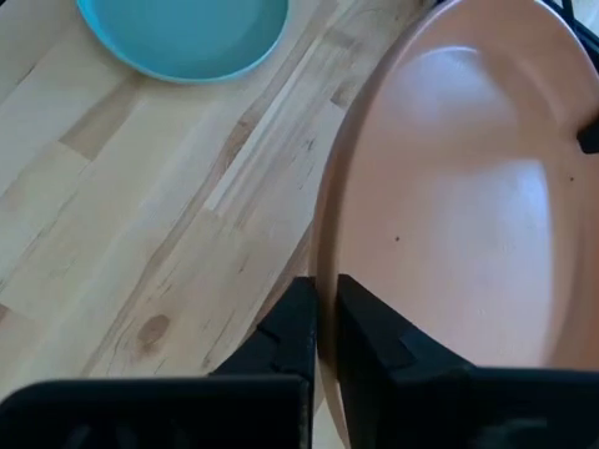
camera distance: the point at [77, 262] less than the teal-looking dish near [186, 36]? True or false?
True

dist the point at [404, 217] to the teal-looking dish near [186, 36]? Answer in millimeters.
approx 314 mm

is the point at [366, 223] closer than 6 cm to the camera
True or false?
False

